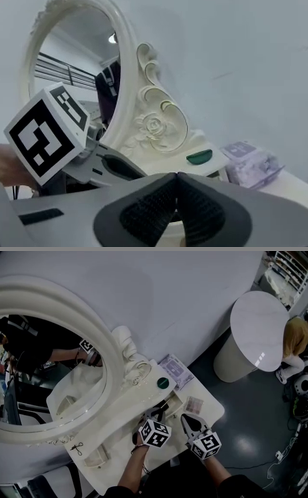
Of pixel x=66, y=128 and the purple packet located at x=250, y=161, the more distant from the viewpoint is the purple packet located at x=250, y=161.
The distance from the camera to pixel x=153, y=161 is 37 centimeters.
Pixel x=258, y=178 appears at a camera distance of 19 centimeters.
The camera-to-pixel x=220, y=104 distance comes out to 36 centimeters.
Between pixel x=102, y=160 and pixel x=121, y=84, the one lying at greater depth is pixel x=121, y=84.
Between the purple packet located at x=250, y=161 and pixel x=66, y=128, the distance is 29 centimeters.
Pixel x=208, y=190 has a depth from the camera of 7 centimeters.
